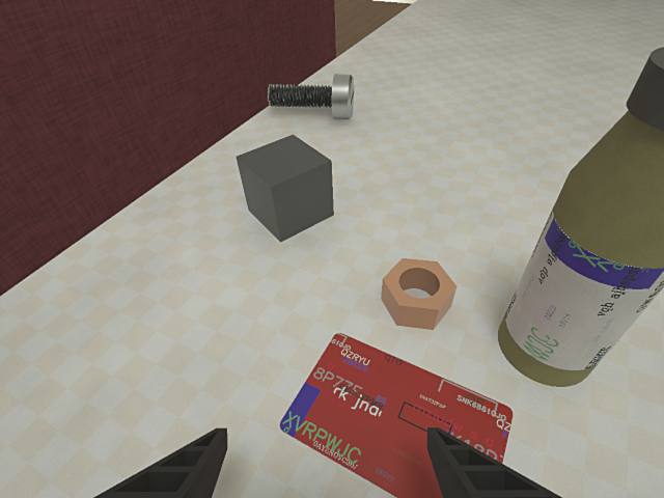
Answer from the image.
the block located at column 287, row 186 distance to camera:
23 centimetres
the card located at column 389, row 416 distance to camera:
17 centimetres
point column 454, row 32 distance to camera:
53 centimetres
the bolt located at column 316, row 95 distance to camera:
35 centimetres
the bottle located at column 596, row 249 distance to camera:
12 centimetres
